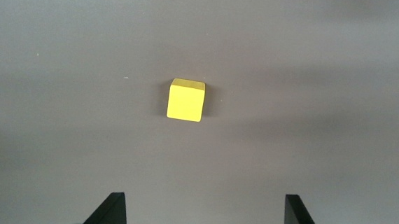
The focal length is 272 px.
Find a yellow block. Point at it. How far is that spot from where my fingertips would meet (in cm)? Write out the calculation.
Where the fingertips would meet: at (207, 201), depth ≈ 16.4 cm
Yellow block: at (187, 100), depth ≈ 38.5 cm
Forward = object depth - fingertip depth = 38.5 - 16.4 = 22.1 cm
Right of the fingertips ≈ -4.4 cm
Down from the fingertips ≈ -6.3 cm
Distance = √(forward² + right² + down²) = √(22.1² + (-4.4)² + (-6.3)²) = 23.4 cm
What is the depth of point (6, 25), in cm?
38.5
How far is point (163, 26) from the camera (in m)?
0.400
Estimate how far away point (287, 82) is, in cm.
43.8
